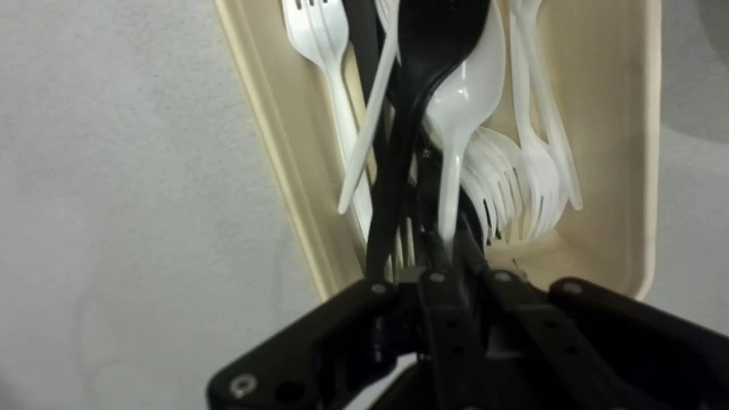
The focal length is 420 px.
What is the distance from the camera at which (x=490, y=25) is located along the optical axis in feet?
0.548

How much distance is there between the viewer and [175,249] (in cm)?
25.2

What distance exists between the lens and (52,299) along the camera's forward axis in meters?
0.274

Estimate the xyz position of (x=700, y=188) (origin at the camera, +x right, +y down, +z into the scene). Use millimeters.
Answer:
(171, -9, 214)

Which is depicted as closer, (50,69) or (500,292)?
(500,292)

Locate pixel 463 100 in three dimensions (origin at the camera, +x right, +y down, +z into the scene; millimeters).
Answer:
(40, -43, 171)

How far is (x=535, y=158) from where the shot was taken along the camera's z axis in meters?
0.196

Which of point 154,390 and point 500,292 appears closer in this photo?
point 500,292

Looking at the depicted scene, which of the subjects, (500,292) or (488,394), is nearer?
(488,394)

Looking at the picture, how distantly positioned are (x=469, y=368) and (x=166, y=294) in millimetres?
237

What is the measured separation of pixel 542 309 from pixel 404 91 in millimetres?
105

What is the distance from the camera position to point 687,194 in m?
0.216

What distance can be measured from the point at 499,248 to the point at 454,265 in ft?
0.281

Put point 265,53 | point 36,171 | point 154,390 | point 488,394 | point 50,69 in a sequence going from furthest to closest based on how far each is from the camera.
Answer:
point 154,390
point 36,171
point 50,69
point 265,53
point 488,394

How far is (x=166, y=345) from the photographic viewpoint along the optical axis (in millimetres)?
284

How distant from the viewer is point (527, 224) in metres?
0.212

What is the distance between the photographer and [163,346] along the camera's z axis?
0.285 m

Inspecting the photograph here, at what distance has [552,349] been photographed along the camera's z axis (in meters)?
0.089

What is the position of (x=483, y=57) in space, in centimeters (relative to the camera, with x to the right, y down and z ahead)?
(4.7, -6.0, 16.9)

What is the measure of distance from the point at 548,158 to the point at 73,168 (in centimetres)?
25.3

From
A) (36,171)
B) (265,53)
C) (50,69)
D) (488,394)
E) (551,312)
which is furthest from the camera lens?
(36,171)

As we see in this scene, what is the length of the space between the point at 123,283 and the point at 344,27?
21.0cm

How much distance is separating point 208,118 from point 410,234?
0.395 feet
